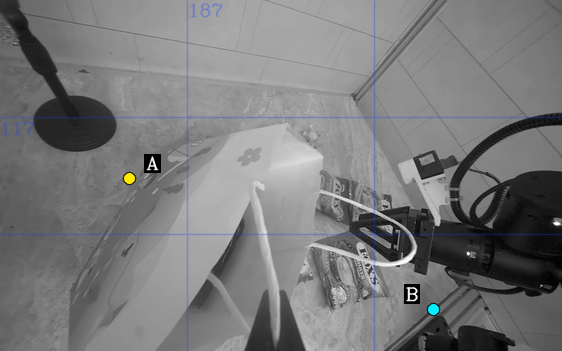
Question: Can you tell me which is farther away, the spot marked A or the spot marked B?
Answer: The spot marked B is the farther one.

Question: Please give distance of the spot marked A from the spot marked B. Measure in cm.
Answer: About 75.4 cm.

